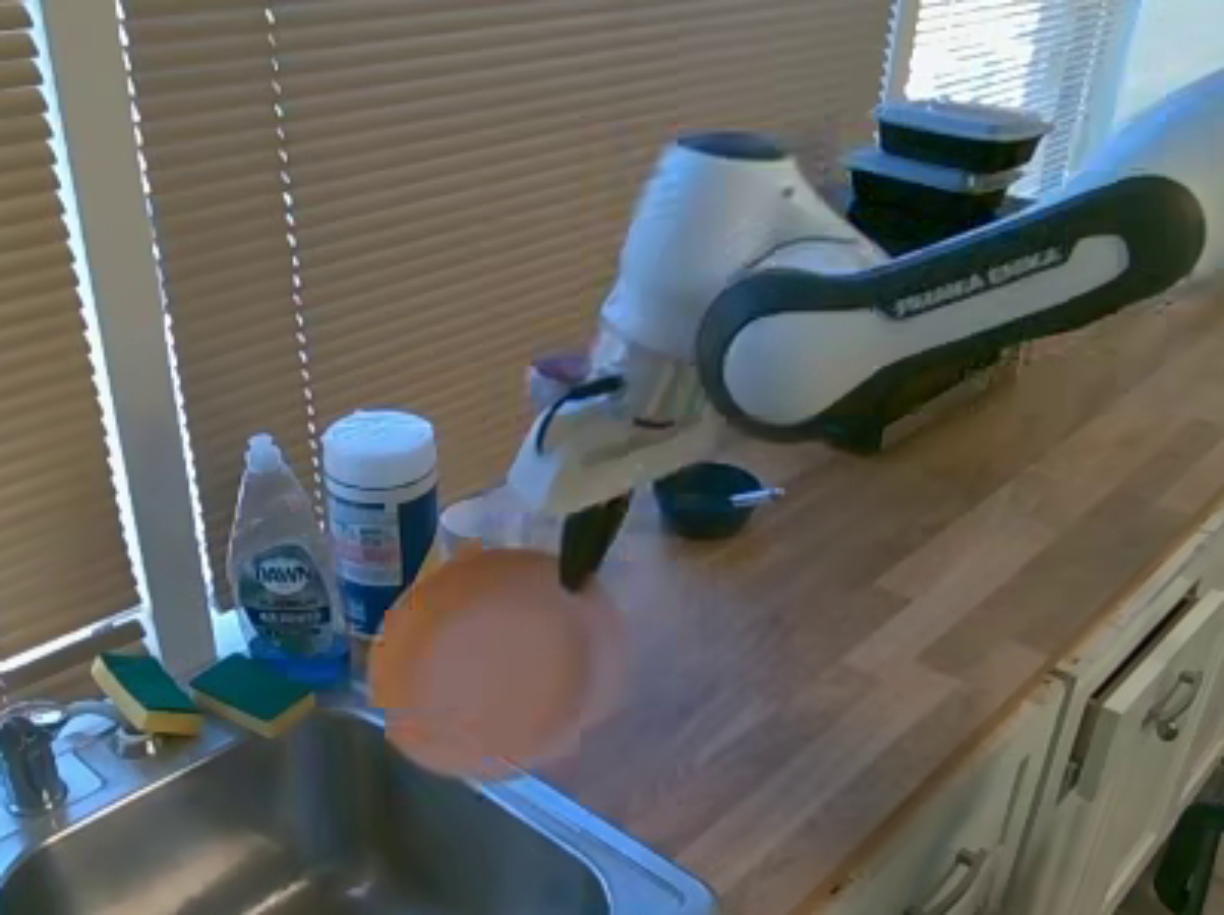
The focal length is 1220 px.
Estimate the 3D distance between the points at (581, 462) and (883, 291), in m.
0.234
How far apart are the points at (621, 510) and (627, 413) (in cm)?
11.3
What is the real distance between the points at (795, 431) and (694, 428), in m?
0.214
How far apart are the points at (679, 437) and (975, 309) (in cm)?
28.5
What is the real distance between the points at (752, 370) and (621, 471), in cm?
19.5
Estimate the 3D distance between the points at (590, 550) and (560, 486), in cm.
12.0
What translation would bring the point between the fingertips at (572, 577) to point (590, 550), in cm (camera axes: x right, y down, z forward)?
1.1, -2.1, -3.4
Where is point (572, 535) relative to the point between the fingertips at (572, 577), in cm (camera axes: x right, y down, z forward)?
-0.2, -3.3, -3.3
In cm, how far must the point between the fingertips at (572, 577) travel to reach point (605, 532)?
5.3
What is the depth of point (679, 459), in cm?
92.0
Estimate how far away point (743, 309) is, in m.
0.681
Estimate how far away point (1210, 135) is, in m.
0.609
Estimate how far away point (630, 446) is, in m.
0.857
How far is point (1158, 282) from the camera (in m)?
0.617
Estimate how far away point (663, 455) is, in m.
0.899
